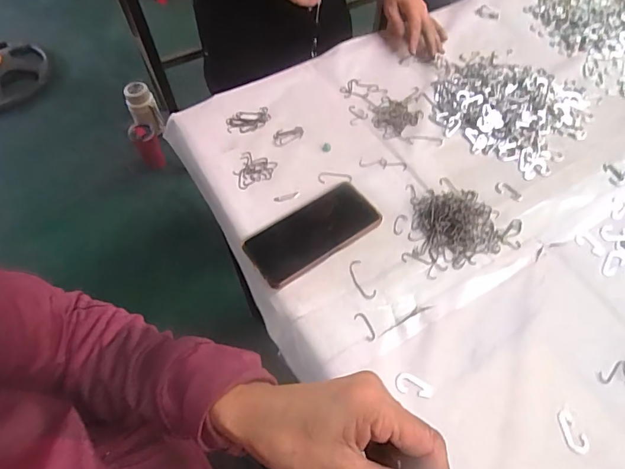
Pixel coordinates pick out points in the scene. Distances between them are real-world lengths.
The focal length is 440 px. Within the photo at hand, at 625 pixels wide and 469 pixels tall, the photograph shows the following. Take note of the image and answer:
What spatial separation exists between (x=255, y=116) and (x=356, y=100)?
15.9cm

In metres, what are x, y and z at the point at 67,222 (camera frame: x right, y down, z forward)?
(-0.914, -0.043, 1.641)

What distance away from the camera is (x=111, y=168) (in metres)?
1.641

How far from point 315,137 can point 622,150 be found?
435 millimetres

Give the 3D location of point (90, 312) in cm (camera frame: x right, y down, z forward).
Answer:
(-17.4, 6.2, 34.6)

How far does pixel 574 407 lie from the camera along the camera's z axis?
0.447m

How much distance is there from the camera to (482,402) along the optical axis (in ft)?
1.490

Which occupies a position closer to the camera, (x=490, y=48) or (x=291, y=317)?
(x=291, y=317)

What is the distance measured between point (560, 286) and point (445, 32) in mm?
480

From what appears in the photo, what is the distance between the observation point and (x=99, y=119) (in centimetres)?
168.7

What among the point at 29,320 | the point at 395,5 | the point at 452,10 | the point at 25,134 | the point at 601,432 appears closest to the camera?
the point at 29,320

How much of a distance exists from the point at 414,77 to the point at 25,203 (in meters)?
1.570

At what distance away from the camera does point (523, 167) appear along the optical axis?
612mm

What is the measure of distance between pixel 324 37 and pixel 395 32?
127 mm

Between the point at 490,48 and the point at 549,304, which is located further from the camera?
the point at 490,48

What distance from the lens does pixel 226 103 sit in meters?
0.684

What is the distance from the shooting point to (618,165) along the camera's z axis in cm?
60.5

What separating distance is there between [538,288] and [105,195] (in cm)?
154.4

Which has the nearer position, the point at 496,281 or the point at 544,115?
the point at 496,281

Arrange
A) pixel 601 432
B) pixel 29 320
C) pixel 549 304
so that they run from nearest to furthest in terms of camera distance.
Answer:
pixel 29 320 < pixel 601 432 < pixel 549 304

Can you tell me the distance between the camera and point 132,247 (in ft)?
5.153

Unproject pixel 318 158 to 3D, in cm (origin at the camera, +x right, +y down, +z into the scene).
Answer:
(0.8, -10.8, 62.5)

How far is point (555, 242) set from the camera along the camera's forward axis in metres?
0.544
